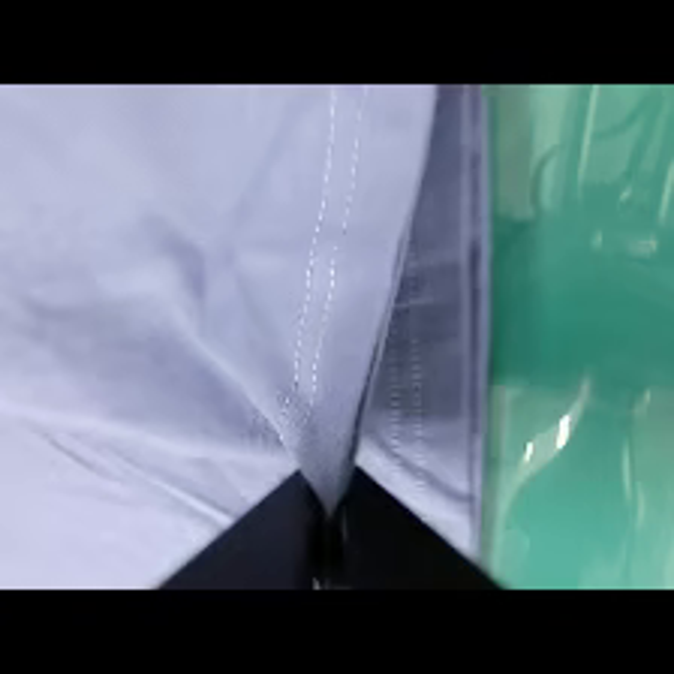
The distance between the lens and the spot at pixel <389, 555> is 11.9 cm.
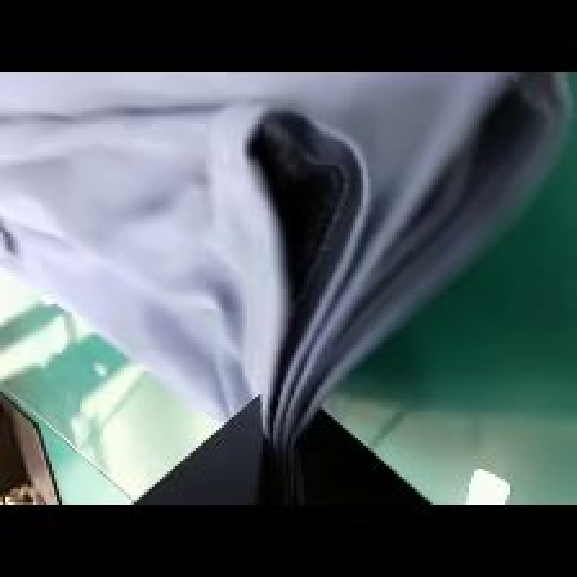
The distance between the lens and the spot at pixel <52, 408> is 60.2 cm.
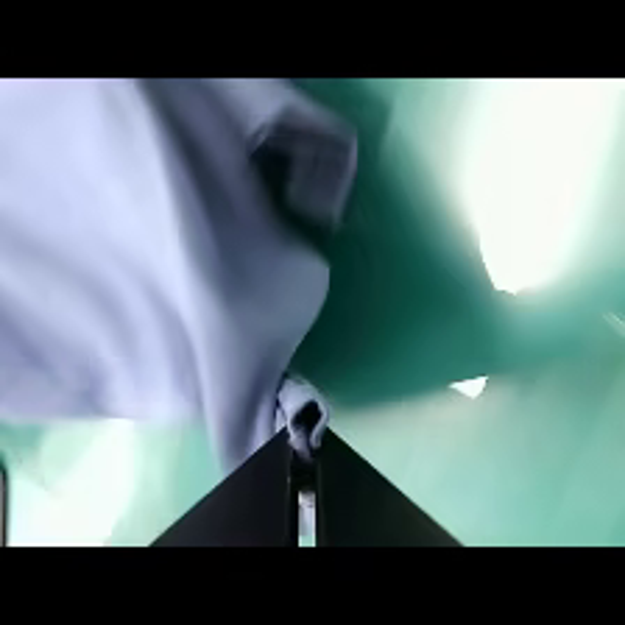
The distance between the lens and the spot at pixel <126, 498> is 45.1 cm.
